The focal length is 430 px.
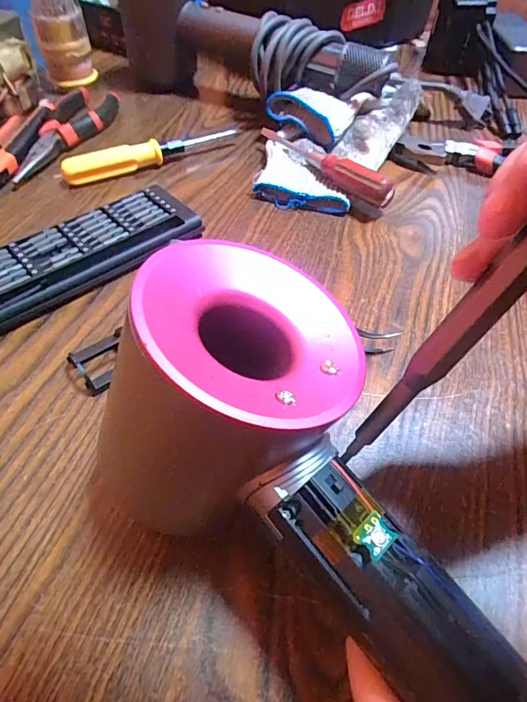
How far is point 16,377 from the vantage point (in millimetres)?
238

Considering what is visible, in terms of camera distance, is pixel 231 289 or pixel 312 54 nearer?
pixel 231 289

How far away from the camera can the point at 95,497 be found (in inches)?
7.82

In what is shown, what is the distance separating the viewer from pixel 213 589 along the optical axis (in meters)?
0.179

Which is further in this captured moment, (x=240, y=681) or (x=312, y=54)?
(x=312, y=54)

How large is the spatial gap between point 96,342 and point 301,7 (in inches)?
19.42

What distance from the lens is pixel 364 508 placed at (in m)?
0.137

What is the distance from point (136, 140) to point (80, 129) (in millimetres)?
49

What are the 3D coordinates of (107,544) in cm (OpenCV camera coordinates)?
(-6.8, 8.5, 18.7)

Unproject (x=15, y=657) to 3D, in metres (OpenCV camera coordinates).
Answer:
(-0.093, 0.115, 0.160)

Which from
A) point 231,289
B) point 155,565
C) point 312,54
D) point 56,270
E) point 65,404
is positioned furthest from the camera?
point 312,54

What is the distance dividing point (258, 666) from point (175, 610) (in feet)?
0.126

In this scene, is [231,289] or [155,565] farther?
[155,565]

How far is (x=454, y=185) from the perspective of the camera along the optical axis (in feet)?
1.281

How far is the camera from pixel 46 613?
0.558ft

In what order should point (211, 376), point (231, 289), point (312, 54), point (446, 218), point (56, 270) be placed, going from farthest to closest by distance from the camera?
point (312, 54), point (446, 218), point (56, 270), point (231, 289), point (211, 376)

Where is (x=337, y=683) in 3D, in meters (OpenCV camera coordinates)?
(0.028, 0.125, 0.161)

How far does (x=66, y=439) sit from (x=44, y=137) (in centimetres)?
28.8

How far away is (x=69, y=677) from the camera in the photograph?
15.8 cm

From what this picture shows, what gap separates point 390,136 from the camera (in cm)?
38.8

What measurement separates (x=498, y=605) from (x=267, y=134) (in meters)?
0.387

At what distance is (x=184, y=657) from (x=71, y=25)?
527 millimetres

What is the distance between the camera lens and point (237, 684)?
0.526 ft
